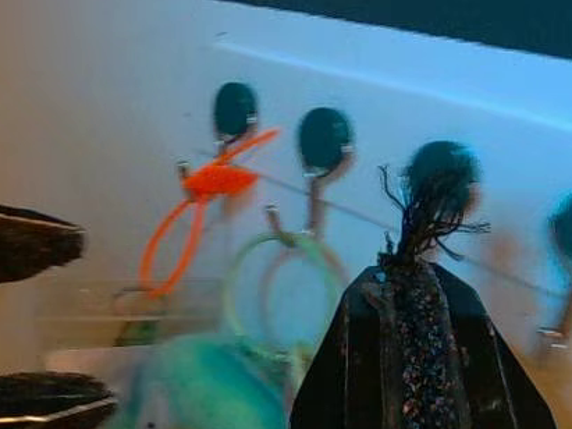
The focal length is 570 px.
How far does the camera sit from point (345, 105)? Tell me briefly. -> The image puts point (345, 105) at a depth of 0.168 m.
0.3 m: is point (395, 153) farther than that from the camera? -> no
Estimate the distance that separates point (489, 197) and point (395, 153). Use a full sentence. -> The segment joining point (489, 197) and point (395, 153) has a length of 0.030 m.
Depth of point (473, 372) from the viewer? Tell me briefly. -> The depth of point (473, 372) is 0.075 m.
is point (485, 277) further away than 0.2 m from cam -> no
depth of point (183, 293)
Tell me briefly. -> The range from the camera to point (183, 293) is 0.213 m.
